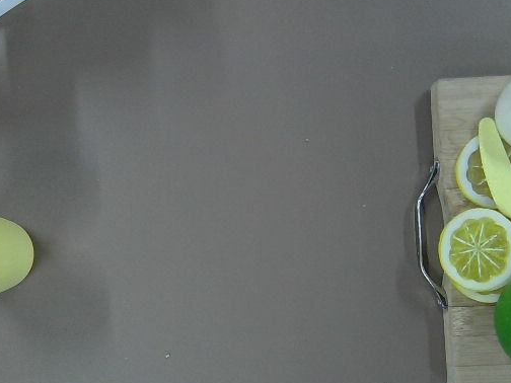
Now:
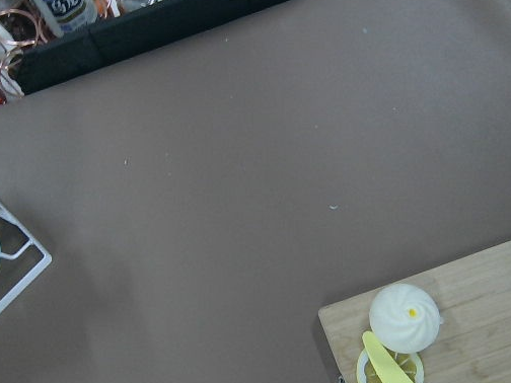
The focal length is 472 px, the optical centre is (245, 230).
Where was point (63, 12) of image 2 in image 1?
out of view
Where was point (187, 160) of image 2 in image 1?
out of view
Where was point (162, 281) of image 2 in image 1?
out of view
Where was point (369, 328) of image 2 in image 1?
[491, 115]
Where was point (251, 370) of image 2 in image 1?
[333, 129]
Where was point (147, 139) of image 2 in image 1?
out of view
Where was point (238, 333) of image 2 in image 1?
[329, 84]
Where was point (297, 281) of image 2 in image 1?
[417, 43]
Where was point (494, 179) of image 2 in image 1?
out of view
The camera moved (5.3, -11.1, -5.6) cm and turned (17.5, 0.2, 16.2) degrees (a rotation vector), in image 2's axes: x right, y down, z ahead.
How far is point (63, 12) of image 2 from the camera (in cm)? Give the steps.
Match in image 1: out of view, so can't triangulate
Depth ≈ 52.9 cm
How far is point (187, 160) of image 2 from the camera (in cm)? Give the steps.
Match in image 1: out of view, so can't triangulate
Depth ≈ 51.3 cm
